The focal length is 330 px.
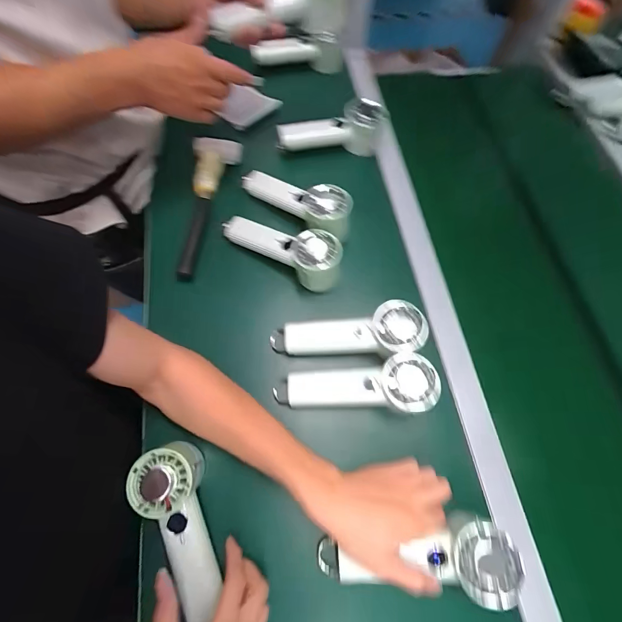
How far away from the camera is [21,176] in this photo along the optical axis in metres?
0.393

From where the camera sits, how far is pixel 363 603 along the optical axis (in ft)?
1.948

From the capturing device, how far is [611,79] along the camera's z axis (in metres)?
0.637

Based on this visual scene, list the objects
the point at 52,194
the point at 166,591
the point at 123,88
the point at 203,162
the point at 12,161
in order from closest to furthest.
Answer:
the point at 166,591
the point at 123,88
the point at 12,161
the point at 52,194
the point at 203,162

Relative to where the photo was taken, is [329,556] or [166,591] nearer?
[166,591]

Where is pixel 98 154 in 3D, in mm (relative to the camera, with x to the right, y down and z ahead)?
(-277, -204, 432)

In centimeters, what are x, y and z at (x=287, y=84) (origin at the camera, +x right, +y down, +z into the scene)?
(-4.6, -43.5, 63.5)

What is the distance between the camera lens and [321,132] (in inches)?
22.04

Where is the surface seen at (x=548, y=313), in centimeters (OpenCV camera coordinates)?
(43.4, 0.4, 60.4)

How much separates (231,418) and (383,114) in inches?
20.23

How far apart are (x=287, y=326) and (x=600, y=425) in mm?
602

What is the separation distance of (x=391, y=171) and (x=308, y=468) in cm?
51.8

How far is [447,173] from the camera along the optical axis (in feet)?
2.939

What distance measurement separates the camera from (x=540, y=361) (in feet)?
2.071

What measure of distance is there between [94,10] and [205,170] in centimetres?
20.7

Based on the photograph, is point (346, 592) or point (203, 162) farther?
point (346, 592)

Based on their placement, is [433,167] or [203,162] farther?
[433,167]

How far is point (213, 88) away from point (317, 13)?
0.178 metres

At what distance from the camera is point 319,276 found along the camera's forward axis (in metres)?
0.436

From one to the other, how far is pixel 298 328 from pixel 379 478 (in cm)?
20.0

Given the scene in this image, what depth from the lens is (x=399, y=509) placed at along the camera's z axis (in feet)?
1.101

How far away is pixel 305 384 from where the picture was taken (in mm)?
414

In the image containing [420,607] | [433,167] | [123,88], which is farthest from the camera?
[433,167]
